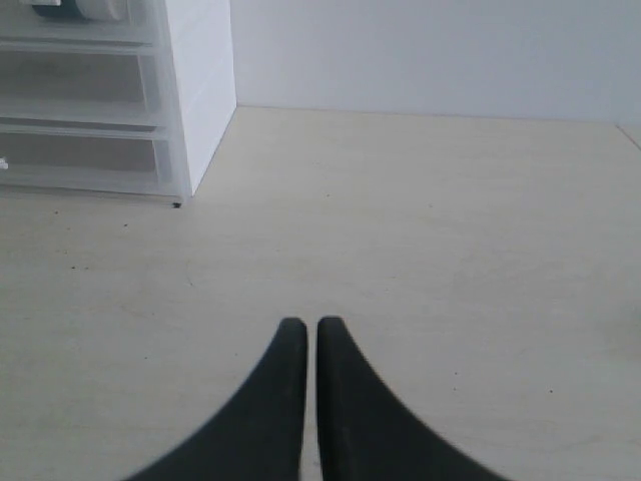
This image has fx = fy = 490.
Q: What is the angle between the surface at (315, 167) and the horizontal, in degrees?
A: 0 degrees
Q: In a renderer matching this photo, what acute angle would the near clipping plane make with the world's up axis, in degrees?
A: 38 degrees
